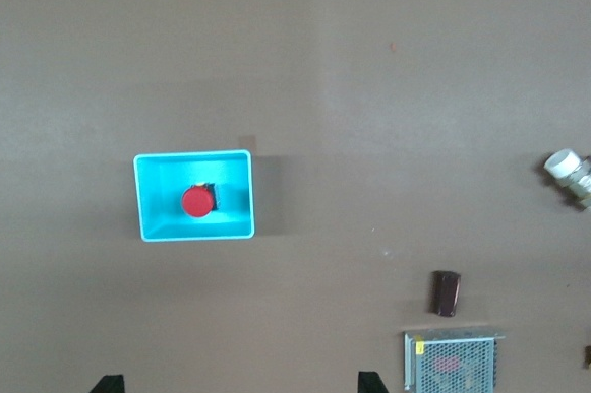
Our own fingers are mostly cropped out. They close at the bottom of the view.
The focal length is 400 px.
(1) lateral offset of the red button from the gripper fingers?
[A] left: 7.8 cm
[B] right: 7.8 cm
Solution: A
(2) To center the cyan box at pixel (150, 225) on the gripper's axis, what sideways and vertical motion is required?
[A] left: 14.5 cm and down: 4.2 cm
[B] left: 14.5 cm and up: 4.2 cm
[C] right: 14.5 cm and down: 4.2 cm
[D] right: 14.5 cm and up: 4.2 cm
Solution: B
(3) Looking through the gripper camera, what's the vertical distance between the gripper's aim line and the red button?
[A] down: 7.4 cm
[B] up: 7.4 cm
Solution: B
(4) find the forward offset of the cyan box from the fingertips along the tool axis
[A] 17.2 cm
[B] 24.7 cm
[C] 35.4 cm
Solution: C
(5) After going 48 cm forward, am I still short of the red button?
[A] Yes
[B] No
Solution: B
